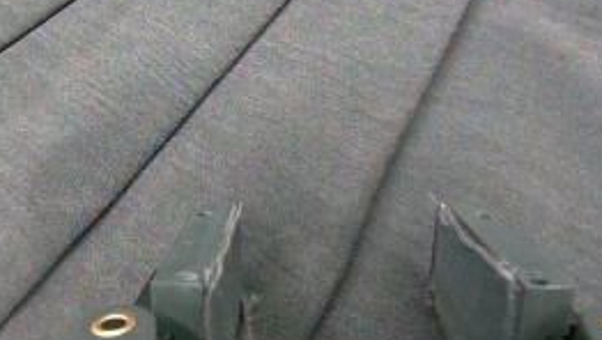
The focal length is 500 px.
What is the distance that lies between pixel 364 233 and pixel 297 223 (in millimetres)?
16

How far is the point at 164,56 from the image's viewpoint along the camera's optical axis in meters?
0.143

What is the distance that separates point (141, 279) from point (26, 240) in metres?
0.039

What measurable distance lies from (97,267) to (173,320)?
3.8 cm

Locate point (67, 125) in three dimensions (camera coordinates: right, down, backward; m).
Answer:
(-0.061, -0.012, -0.131)

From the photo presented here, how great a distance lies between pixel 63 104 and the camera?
0.135 meters

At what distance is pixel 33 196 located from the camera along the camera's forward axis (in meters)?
0.120

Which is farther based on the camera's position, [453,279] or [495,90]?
[495,90]

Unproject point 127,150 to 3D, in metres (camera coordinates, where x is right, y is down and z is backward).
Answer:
(-0.044, -0.005, -0.127)

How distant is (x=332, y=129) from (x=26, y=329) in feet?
0.265

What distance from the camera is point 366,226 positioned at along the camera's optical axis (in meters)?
0.116

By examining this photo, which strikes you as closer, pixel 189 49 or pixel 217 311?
pixel 217 311

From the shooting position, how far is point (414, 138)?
0.127 m

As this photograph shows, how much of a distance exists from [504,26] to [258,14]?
71 mm

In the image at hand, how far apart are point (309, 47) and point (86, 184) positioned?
0.232 ft

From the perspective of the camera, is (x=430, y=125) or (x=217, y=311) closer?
(x=217, y=311)

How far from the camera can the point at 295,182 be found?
0.396ft

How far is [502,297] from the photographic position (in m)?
0.068

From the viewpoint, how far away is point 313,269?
0.109m

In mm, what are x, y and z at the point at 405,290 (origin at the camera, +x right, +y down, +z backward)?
(21, 24, -99)

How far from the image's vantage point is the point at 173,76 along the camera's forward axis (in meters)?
0.139
